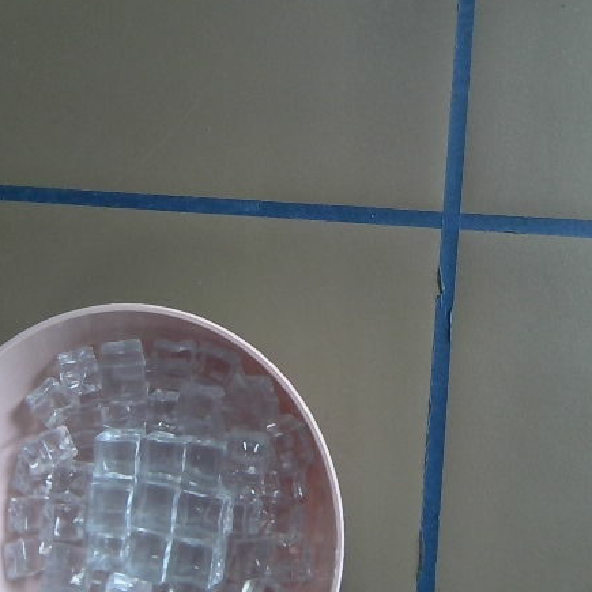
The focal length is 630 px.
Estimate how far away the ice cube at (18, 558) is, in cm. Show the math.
True size ≈ 2.0 cm
Opposite edges: (5, 561), (41, 554)
Apparent size = sqrt((41 - 5)^2 + (561 - 554)^2) = 37 px
Depth = focal length * true size / apparent size = 630 * 2.0 / 37 = 34.1 cm
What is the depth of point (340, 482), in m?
0.369
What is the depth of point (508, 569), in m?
0.355
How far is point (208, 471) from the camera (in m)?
0.320
